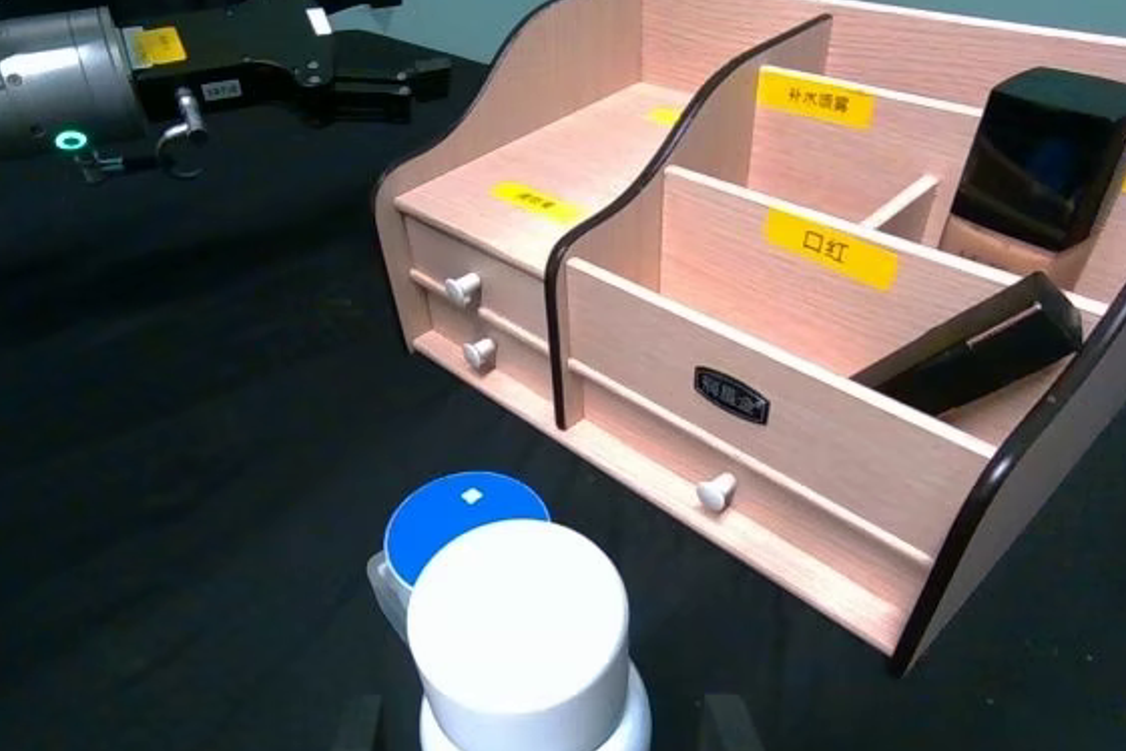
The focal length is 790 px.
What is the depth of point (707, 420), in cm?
28.3
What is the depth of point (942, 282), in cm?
24.8
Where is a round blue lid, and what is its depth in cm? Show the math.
Location: (456, 505)
Opposite edges: (386, 550), (524, 485)
Apparent size = √((524 − 386)² + (550 − 485)²) = 153 px
True size ≈ 5.0 cm
Distance from the camera = focal length × true size ÷ apparent size = 790 × 5.0 ÷ 153 = 25.8 cm
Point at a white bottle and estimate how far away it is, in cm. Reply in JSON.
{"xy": [536, 709], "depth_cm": 11.8}
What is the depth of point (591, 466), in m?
0.344
